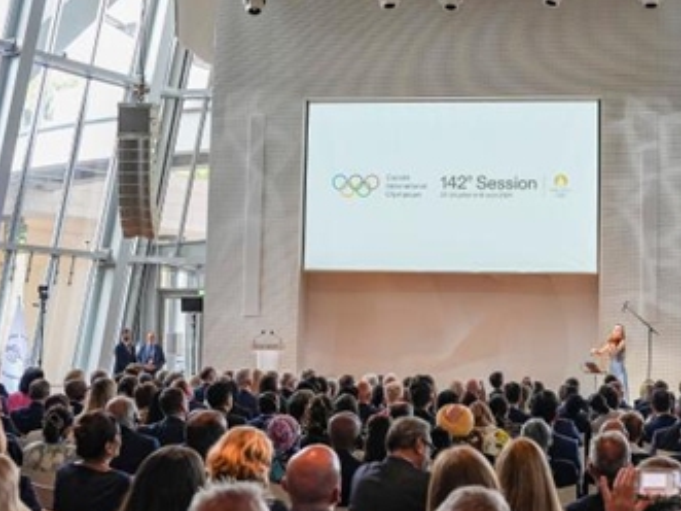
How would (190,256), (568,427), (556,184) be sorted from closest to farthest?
1. (568,427)
2. (556,184)
3. (190,256)

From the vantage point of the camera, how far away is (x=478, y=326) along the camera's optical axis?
1817 centimetres

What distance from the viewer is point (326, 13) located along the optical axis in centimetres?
1875

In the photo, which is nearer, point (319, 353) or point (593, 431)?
point (593, 431)

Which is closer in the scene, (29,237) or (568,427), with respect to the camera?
(568,427)

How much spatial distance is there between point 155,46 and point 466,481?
18.8 meters

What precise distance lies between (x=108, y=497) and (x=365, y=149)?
12.5 metres

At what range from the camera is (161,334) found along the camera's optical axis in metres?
22.4

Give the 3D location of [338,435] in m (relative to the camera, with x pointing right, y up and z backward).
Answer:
(-0.01, -1.04, -6.92)

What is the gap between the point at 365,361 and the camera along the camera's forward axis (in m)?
18.5

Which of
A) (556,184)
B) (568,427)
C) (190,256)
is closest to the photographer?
(568,427)

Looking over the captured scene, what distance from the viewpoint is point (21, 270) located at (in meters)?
19.6

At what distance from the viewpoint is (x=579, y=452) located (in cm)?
815

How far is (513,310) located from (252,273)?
399 cm

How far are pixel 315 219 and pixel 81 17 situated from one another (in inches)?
220

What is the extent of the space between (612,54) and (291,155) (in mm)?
5075

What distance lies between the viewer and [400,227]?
682 inches

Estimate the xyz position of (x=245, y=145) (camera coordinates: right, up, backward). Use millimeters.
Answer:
(-1407, 1661, -18537)

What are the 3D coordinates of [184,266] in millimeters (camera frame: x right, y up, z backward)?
(-2821, -221, -22311)

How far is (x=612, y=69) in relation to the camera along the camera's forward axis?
58.3ft

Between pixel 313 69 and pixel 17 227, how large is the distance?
5289mm

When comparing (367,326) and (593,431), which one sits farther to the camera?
(367,326)

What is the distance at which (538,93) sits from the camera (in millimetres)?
17846
